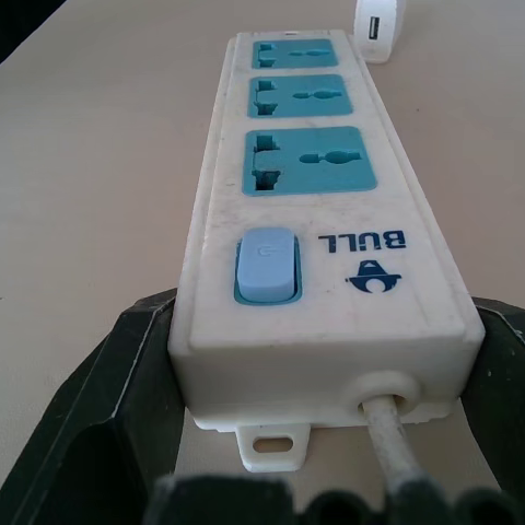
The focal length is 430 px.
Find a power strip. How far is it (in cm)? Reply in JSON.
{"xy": [323, 301], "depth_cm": 7.7}
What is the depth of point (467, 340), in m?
0.072
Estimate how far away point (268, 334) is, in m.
0.073
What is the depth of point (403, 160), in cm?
10.9
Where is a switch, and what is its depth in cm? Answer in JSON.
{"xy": [267, 251], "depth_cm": 8.3}
